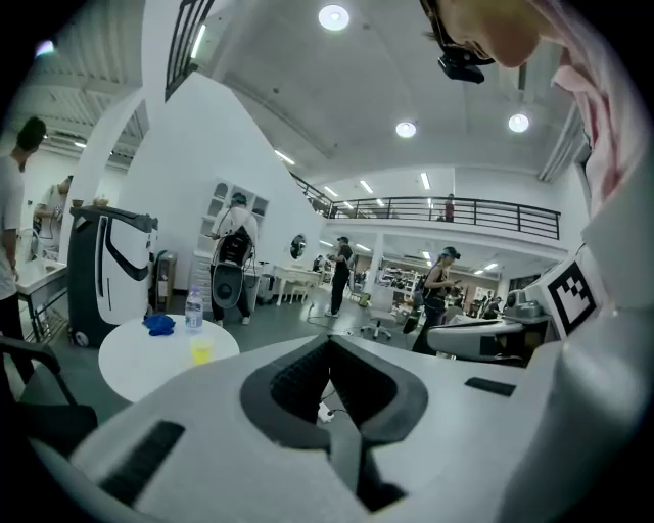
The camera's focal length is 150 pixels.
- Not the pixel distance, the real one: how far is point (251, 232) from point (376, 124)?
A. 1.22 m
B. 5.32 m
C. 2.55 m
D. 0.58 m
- B
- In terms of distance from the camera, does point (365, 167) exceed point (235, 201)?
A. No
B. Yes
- B
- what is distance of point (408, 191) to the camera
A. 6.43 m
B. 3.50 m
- A
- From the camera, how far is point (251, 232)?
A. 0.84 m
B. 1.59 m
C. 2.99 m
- B
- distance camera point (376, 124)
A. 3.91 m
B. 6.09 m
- A
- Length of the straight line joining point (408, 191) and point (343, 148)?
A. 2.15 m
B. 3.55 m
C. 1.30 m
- B
